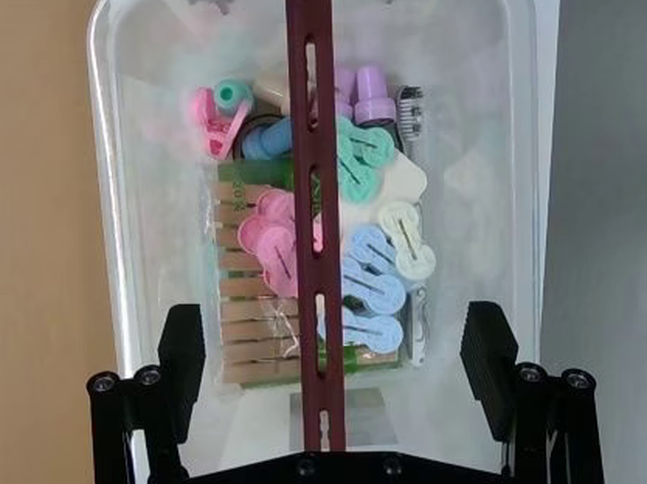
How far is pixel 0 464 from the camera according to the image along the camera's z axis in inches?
19.00

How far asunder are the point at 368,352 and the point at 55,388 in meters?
0.26

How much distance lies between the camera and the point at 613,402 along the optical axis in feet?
3.60

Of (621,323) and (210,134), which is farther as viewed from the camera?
(621,323)

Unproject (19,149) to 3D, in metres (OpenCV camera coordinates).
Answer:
(-0.233, -0.071, 0.455)

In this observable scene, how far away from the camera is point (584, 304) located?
3.561ft

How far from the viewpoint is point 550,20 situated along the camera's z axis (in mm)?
415

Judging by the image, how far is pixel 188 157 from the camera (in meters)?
0.41

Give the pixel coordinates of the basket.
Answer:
[148,197]

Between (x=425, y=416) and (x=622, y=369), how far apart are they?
0.84m

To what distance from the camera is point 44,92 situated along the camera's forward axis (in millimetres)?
451

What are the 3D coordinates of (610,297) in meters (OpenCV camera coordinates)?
(0.500, 0.097, 1.082)

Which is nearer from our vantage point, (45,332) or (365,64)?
(365,64)

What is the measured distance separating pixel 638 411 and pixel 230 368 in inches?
37.73

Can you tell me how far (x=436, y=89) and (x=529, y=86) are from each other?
0.452 ft

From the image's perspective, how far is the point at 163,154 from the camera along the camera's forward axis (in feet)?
1.27

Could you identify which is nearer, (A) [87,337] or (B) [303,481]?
(B) [303,481]

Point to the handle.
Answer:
(309, 120)

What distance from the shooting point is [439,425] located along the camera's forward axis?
385 millimetres
